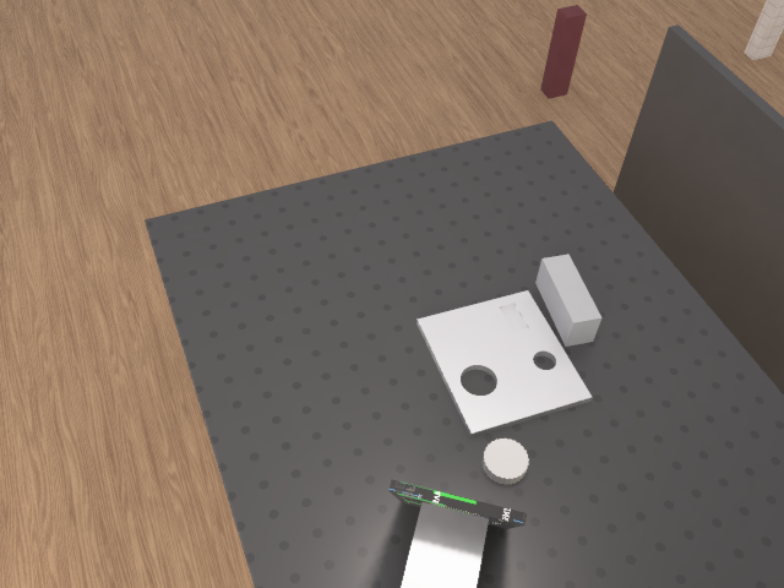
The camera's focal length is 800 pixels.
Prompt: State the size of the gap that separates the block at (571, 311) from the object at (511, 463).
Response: 171 millimetres

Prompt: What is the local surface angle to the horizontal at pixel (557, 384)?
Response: 0°

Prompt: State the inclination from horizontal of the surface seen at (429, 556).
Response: 0°

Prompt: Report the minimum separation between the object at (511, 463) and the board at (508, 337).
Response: 18 millimetres

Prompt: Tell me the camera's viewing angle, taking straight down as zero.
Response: 40°

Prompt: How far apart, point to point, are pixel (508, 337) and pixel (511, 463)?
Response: 185 millimetres

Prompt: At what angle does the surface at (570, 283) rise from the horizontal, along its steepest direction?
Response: 0°

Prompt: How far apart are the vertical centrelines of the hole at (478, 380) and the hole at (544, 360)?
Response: 92 millimetres

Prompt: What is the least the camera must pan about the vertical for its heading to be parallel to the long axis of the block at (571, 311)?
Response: 16°

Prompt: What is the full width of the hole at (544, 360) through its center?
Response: 30 millimetres

